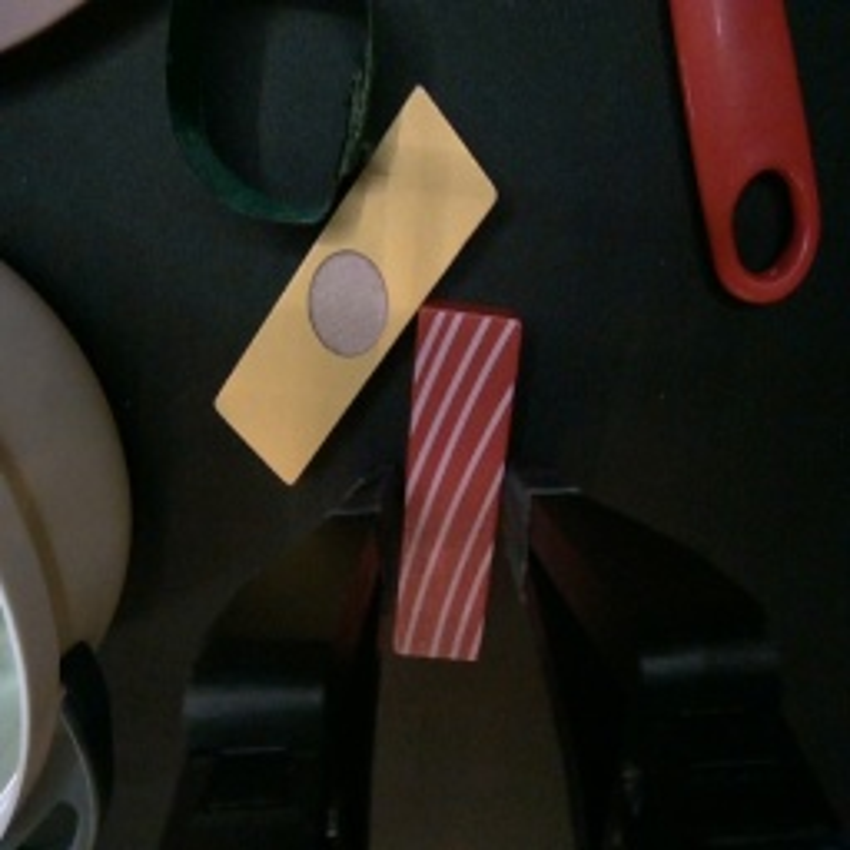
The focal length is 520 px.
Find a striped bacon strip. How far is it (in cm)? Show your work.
Pixel: (466, 373)
Opposite edges: (408, 478), (500, 487)
Span in the image = √((500 - 408)² + (487 - 478)²) = 92 px
True span ≈ 2.4 cm
Distance = focal length × true span / span in the image = 520 × 2.4 / 92 = 13.6 cm
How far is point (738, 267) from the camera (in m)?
0.12
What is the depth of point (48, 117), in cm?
12.4
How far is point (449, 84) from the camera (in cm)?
12.0
